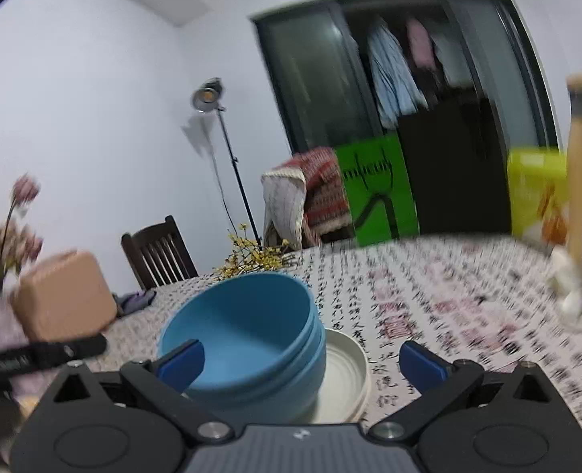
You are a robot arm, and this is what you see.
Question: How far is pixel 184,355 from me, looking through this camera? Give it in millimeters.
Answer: 114 millimeters or so.

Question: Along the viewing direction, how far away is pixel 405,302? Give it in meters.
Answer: 0.457 meters, roughly.

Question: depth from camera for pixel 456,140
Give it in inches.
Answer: The depth is 24.2 inches.

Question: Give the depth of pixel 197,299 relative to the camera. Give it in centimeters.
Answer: 31.6 centimeters or so.

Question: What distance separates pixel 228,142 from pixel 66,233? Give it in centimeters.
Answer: They're about 140.5 centimeters apart.

